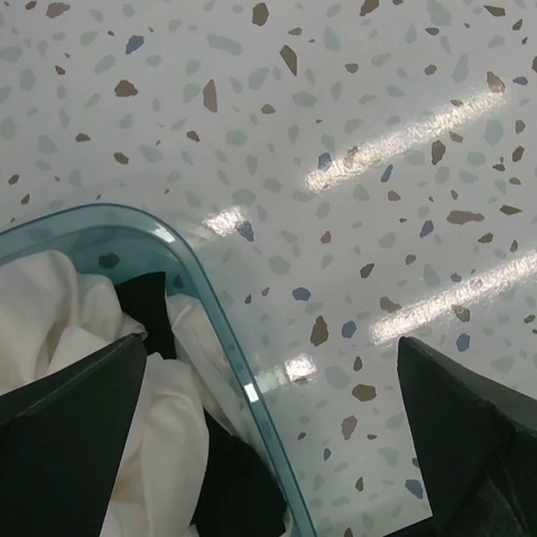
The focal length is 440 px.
1. Under 20 inches from my fingertips to the white cloth @ (28, 317)? Yes or no?
Yes.
